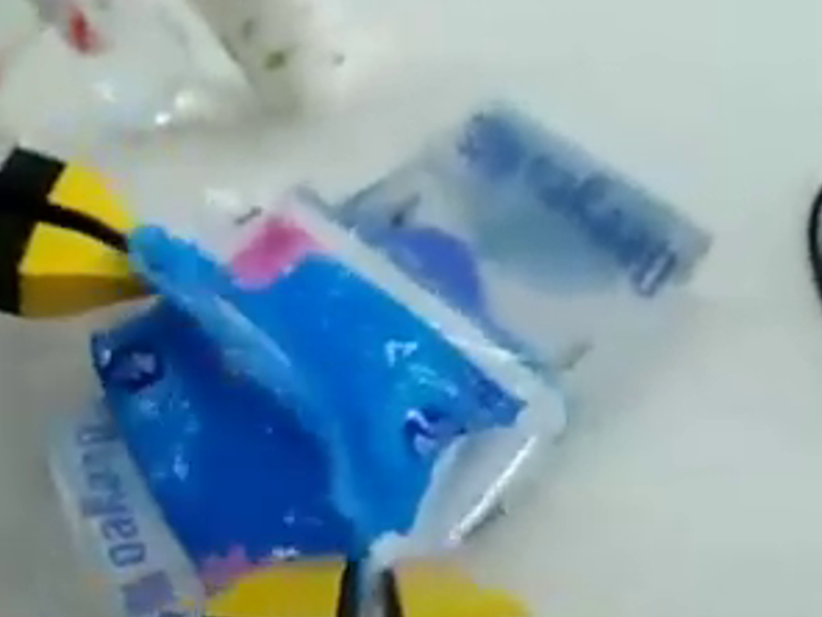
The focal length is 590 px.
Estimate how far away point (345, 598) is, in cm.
9.1
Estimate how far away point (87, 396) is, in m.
0.231
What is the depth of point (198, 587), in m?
0.161
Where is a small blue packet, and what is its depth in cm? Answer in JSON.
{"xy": [290, 407], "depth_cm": 14.6}
